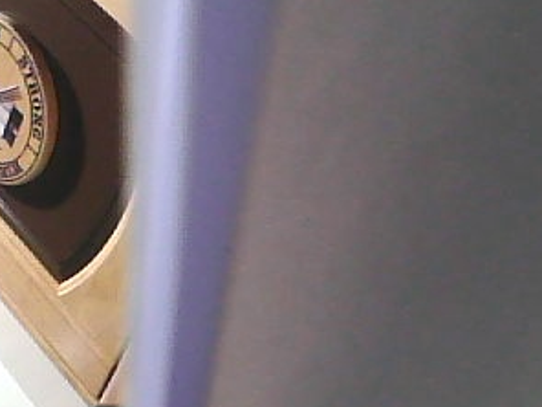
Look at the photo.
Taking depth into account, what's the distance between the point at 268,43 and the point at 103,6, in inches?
14.9in
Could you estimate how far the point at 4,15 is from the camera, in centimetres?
96.5cm
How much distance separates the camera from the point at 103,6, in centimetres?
87.7cm
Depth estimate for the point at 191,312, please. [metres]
0.081m
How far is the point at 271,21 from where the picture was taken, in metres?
0.534m
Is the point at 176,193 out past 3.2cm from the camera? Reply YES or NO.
YES
